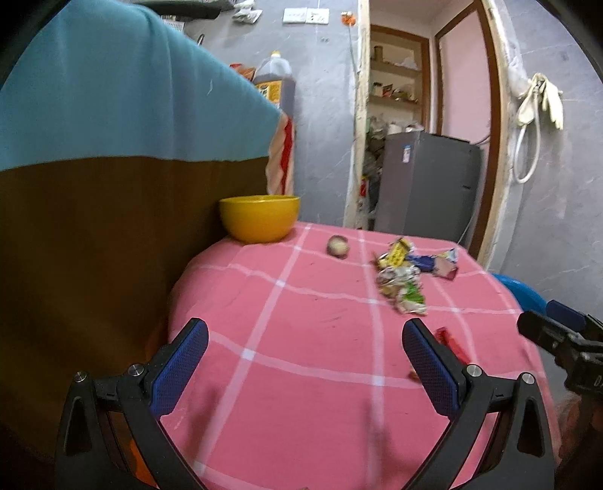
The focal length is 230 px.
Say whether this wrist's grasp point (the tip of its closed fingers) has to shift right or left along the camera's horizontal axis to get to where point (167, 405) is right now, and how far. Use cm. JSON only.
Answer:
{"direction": "left", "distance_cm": 4.9}

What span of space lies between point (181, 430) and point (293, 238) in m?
0.324

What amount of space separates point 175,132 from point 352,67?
78.8 cm

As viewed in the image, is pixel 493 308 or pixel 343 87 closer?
pixel 493 308

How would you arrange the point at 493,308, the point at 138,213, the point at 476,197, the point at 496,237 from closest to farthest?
the point at 138,213 → the point at 493,308 → the point at 496,237 → the point at 476,197

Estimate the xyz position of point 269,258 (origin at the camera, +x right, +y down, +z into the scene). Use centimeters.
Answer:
(-4.3, 0.5, 30.1)

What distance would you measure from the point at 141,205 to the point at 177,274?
0.132 metres

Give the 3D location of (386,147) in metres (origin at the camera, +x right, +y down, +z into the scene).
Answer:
(0.578, -0.732, 1.397)

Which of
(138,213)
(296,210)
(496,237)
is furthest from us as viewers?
(496,237)

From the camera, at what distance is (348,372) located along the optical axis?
163 mm

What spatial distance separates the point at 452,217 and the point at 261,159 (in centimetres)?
121.0

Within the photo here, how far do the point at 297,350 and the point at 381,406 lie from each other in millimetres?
82

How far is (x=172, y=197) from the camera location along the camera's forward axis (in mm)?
184

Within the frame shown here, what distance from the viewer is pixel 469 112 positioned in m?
1.051

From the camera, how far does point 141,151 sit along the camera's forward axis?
0.113m

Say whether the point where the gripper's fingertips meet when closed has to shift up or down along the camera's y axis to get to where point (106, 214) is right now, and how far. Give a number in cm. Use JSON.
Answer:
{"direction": "up", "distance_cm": 5.8}

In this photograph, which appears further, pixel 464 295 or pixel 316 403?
pixel 464 295

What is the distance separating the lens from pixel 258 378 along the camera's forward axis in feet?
0.498

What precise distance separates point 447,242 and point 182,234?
493 mm

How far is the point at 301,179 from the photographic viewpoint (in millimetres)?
802

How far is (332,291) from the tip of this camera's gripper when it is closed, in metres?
0.132

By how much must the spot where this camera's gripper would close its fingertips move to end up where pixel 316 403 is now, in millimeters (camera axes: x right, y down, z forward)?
(10, 70, 8)

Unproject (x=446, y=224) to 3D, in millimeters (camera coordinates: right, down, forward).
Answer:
(855, -175, 1185)

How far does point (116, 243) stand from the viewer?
0.375 ft

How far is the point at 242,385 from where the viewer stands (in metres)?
0.145

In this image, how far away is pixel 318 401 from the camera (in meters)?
0.140

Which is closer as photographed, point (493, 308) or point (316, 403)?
point (316, 403)
